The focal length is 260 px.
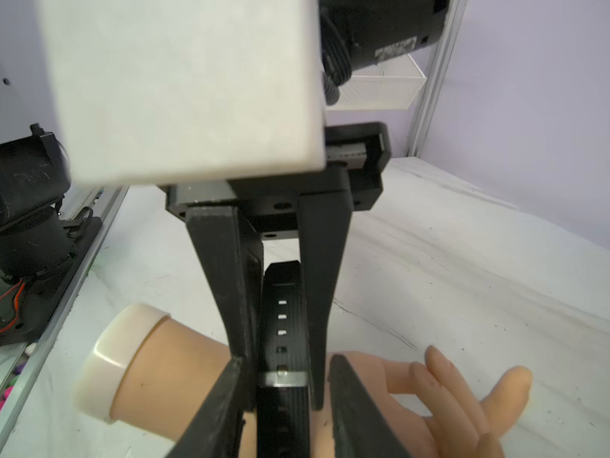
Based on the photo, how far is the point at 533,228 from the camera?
1.488ft

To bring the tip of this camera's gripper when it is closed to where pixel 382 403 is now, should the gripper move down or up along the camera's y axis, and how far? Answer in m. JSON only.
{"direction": "down", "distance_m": 0.040}

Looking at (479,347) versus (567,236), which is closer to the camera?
(479,347)

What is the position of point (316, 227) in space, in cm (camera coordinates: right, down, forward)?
(0.4, -0.1, 9.5)

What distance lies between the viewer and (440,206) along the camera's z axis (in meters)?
0.501

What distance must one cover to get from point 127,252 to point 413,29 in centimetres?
37.0

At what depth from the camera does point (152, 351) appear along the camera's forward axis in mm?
111

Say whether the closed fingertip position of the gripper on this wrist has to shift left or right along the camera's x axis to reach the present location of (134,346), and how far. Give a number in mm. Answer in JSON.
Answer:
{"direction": "left", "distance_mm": 69}

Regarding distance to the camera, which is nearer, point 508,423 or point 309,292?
point 309,292

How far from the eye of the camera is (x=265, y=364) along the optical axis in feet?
0.358

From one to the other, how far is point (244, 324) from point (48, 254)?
0.311 metres

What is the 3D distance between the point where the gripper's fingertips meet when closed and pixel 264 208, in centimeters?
5.9

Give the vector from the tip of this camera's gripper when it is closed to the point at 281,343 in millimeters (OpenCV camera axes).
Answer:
(-4, -2, 18)

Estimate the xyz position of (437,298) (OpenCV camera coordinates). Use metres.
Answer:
(0.150, 0.074, 0.308)

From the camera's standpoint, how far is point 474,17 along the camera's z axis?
585mm

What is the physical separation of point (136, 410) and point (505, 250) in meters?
0.468

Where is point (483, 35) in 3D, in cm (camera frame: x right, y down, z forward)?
(37.9, -38.5, 57.2)

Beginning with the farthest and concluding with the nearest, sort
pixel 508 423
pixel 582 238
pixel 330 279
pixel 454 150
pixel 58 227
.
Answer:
pixel 454 150 → pixel 582 238 → pixel 58 227 → pixel 508 423 → pixel 330 279

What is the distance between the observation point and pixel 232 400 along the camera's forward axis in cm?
7.5

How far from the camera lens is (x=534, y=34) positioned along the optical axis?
0.492 meters

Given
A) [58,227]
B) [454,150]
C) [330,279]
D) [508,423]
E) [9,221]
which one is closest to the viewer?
[330,279]

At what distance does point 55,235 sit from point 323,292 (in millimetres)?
336

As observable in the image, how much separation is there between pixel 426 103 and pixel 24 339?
2.804 feet

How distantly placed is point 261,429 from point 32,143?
12.34 inches

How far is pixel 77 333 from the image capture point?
22.8 cm

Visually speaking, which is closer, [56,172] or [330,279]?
[330,279]

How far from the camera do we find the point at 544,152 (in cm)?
50.2
